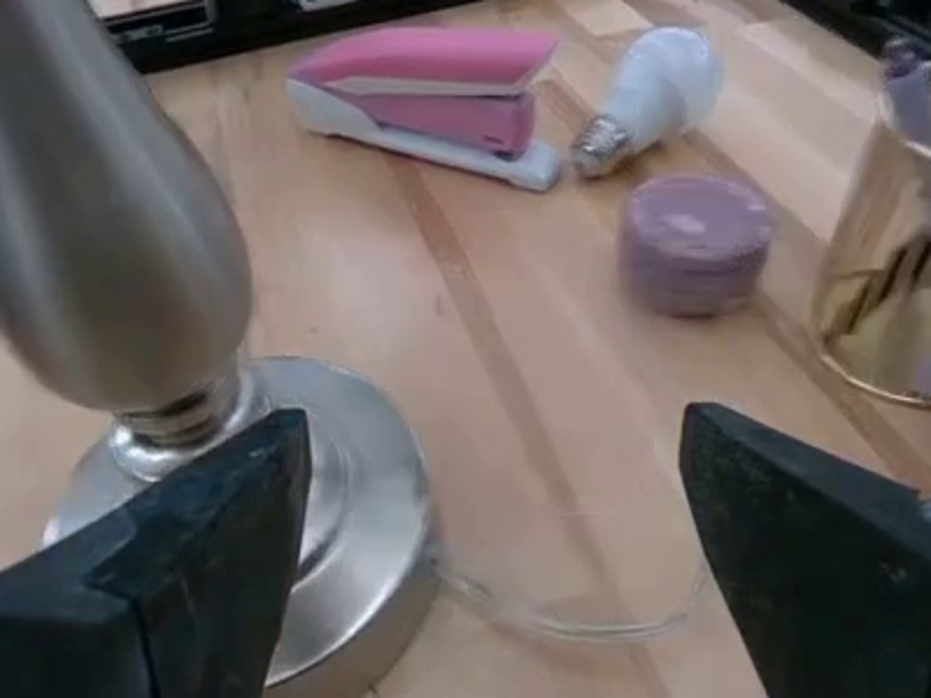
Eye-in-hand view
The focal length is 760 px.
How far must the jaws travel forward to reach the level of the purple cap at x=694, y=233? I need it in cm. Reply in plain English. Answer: The approach-axis offset between the TCP and the purple cap at x=694, y=233 is 20.4 centimeters.
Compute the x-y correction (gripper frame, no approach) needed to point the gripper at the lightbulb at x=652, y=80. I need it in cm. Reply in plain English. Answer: The sideways and vertical offset from the gripper's axis to the lightbulb at x=652, y=80 is 10.3 centimeters right and 3.4 centimeters up.
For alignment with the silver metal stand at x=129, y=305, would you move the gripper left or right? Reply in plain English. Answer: From the hand's current position, the silver metal stand at x=129, y=305 is to the left.
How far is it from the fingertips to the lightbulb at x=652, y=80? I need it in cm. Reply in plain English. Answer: Straight-line range from the fingertips to the lightbulb at x=652, y=80: 32.4 centimeters.
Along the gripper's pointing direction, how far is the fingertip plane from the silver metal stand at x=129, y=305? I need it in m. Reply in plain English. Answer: Projected onto the approach axis, the distance from the fingertips to the silver metal stand at x=129, y=305 comes to 0.051 meters.
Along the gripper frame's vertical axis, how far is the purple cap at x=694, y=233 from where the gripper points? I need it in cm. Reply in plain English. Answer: The up/down offset of the purple cap at x=694, y=233 from the tool axis, in the tool frame, is 2.0 centimeters down.
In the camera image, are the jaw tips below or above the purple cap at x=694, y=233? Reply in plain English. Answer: In the camera image, the jaw tips are below the purple cap at x=694, y=233.
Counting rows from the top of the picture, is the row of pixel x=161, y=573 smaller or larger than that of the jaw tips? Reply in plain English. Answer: The row number is larger for pixel x=161, y=573.
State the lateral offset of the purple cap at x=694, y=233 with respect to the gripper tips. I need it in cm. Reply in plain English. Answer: Centering the tool tip on the purple cap at x=694, y=233 calls for a sideways translation of 9.8 centimeters right.
